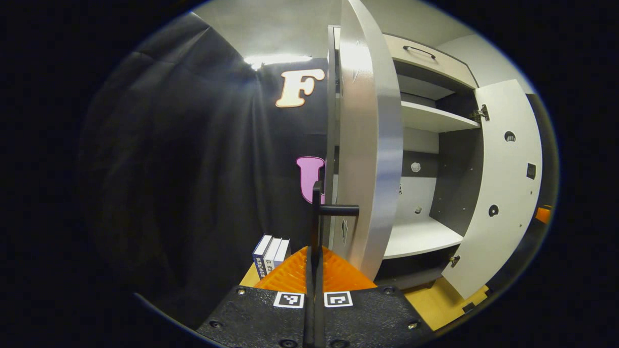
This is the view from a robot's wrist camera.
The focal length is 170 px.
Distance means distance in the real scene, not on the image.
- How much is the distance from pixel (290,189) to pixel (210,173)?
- Approximately 0.344 m.
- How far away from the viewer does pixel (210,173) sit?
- Approximately 0.581 m.
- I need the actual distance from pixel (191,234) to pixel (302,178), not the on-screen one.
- Approximately 0.577 m.
